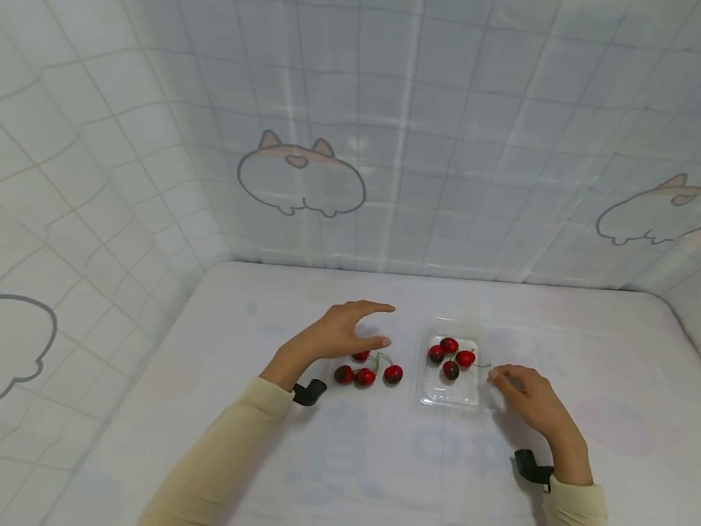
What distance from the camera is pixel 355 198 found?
0.587m

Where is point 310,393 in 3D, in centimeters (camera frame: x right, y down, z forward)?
(-5.5, 20.1, 48.5)

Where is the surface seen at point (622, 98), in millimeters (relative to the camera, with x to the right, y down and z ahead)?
(334, -227, 373)

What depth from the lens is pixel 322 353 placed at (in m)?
0.458

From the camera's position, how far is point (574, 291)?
2.266 feet

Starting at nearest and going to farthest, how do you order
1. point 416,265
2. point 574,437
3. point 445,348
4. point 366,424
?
1. point 574,437
2. point 366,424
3. point 445,348
4. point 416,265

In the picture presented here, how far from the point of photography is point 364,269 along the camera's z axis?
29.49 inches

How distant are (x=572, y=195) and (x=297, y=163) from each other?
440 mm

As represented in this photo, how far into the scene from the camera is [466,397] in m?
0.547

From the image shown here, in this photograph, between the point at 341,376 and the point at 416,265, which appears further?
the point at 416,265

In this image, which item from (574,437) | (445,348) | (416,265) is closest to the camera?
(574,437)

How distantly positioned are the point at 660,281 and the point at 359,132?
0.708m

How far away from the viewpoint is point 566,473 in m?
0.385

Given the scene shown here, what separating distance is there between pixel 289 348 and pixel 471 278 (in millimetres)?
437

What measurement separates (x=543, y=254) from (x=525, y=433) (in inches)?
14.24

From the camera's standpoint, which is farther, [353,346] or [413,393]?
[413,393]

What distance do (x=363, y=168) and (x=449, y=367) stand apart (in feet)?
1.273

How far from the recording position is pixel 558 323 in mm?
627

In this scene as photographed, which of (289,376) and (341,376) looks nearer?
(289,376)

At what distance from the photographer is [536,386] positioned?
45.8 centimetres

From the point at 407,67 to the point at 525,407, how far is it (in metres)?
0.520

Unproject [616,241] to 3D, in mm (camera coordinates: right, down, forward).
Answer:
(487, -45, 557)

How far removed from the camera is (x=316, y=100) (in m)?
0.463
